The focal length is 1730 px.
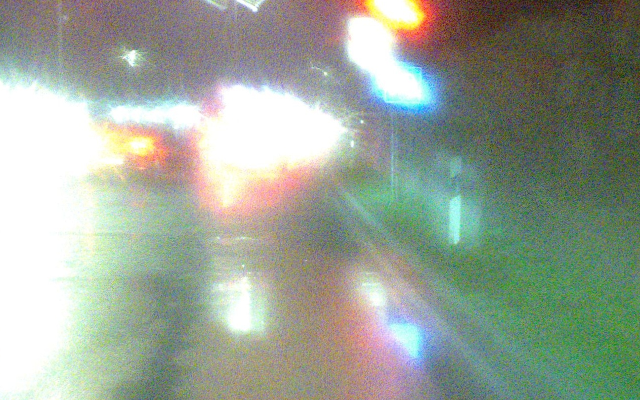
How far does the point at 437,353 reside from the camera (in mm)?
29011

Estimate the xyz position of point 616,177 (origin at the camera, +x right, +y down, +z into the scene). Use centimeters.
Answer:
(242, -19, 1427)

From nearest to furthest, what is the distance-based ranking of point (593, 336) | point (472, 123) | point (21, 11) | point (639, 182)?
point (593, 336) → point (639, 182) → point (472, 123) → point (21, 11)

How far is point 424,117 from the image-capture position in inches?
1131

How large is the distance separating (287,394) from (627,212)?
17.5 ft

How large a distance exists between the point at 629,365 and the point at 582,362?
1.76ft

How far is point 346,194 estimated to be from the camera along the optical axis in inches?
1135

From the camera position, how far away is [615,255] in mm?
14035

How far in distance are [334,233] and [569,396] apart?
18963mm

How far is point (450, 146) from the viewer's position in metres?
28.7

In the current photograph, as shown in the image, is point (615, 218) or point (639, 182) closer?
point (639, 182)

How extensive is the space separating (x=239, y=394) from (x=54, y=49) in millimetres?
29408

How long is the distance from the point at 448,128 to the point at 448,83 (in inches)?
29.4

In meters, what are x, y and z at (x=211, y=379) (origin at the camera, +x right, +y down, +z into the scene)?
(-0.64, 1.06, 10.30)

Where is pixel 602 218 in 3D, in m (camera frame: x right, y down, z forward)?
(2.39, 0.16, 14.80)

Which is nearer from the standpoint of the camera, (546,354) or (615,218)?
(546,354)

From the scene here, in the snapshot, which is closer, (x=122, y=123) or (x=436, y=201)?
(x=436, y=201)

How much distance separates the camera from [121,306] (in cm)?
1422

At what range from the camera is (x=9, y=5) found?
38.1 m

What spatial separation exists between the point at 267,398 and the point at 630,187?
4895 millimetres

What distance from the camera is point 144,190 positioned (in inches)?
1578

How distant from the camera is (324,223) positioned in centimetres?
2882

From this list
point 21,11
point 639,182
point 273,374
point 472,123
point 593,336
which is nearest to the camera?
point 273,374
